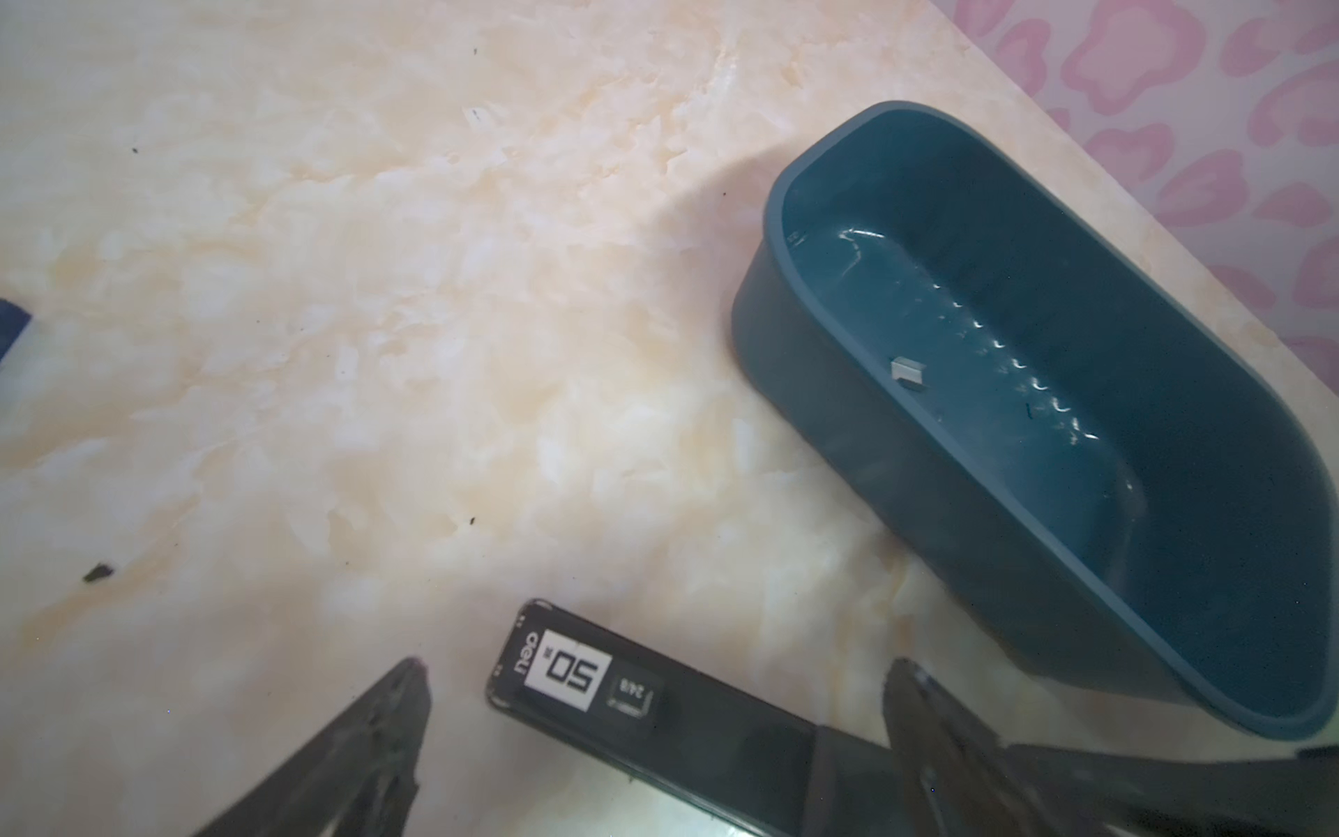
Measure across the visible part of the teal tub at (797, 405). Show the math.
True span ≈ 16.8 cm
Edge pixels: (933, 573), (1187, 311)
Span in the image = √((1187 - 933)² + (573 - 311)²) = 365 px
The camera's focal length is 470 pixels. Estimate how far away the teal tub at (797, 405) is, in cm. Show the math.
Distance = focal length · true span / span in the image = 470 · 16.8 / 365 = 21.6 cm
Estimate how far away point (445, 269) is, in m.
0.204
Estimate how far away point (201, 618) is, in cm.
13.9
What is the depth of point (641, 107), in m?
0.278
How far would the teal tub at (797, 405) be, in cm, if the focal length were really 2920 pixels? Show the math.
Distance = focal length · true span / span in the image = 2920 · 16.8 / 365 = 134.4 cm
